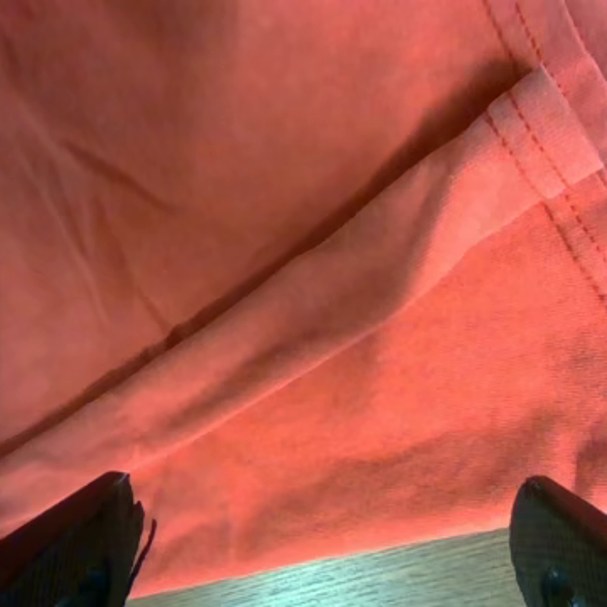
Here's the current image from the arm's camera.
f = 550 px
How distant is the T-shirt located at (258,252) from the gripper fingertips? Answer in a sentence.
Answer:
The T-shirt sits 94 mm from the gripper's fingertips.
